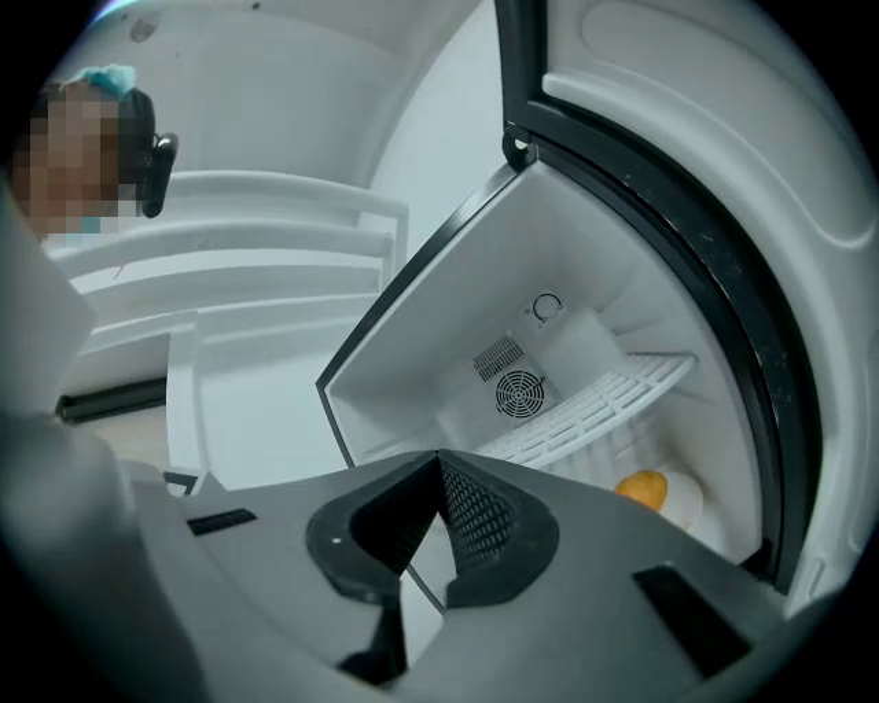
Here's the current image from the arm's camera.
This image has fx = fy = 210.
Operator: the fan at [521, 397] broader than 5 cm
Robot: yep
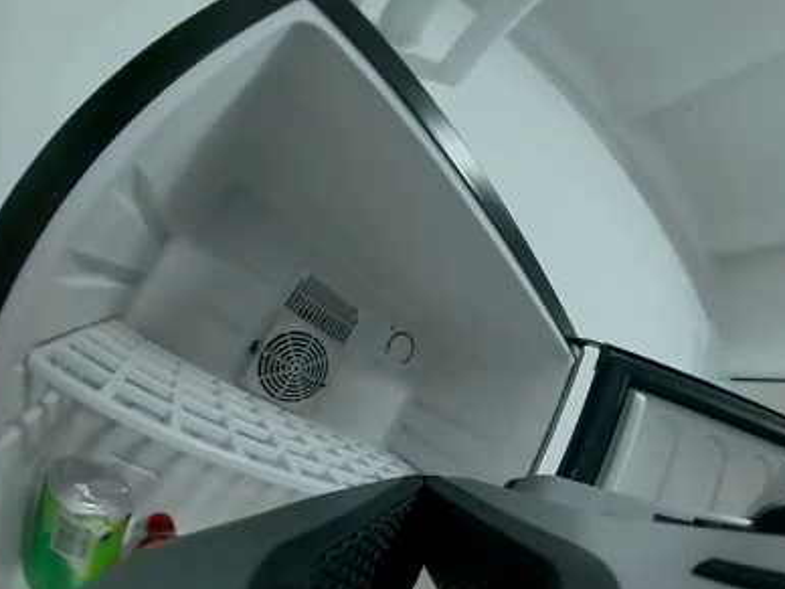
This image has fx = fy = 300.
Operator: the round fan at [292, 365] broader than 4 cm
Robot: yep
